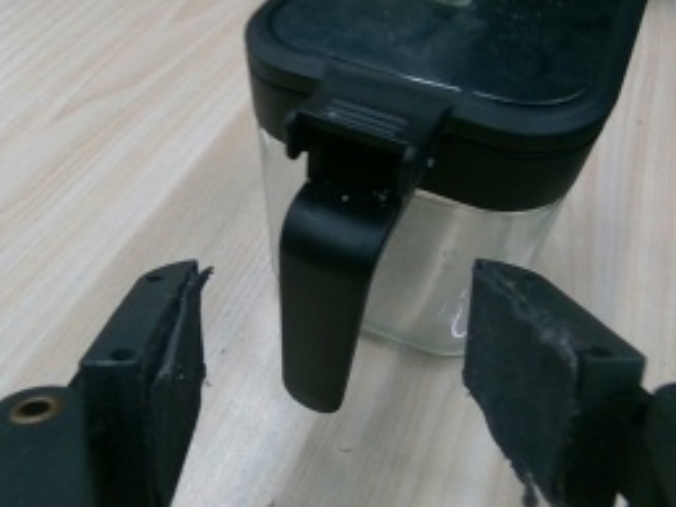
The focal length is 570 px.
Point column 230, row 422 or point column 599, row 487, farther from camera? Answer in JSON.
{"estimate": "point column 230, row 422"}
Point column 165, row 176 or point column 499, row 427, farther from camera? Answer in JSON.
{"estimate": "point column 165, row 176"}
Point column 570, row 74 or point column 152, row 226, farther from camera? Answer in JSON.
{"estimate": "point column 152, row 226"}
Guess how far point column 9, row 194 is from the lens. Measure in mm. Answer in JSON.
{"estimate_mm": 205}
